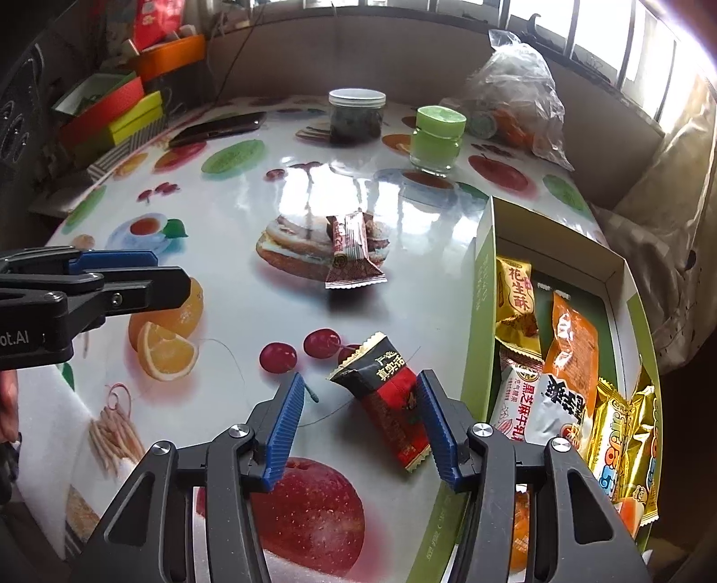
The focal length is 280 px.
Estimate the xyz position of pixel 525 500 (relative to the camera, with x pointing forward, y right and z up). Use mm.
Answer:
(90, 81, -94)

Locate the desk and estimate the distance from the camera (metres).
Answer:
(278, 189), 0.229 metres

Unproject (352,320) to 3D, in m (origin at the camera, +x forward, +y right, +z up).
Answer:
(0.156, -0.003, -0.009)

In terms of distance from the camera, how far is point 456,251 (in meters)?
0.191

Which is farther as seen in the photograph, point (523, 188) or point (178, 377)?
point (523, 188)

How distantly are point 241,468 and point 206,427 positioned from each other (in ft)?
0.235

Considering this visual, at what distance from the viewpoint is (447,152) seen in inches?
9.45

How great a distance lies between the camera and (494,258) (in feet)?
0.447

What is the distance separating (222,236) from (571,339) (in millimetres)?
257

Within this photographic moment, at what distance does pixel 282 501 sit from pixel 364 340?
0.094 m

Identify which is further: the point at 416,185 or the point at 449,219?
the point at 416,185

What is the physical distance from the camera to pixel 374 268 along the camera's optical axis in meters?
0.161

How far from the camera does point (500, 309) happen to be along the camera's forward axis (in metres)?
0.144

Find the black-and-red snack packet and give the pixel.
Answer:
(390, 404)

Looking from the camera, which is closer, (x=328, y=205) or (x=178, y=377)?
(x=178, y=377)

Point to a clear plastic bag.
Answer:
(520, 90)

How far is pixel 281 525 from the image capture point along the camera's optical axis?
0.094 m

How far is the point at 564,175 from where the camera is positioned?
0.314 metres

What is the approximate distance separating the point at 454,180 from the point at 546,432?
246 millimetres

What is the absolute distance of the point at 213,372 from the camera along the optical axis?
134 mm
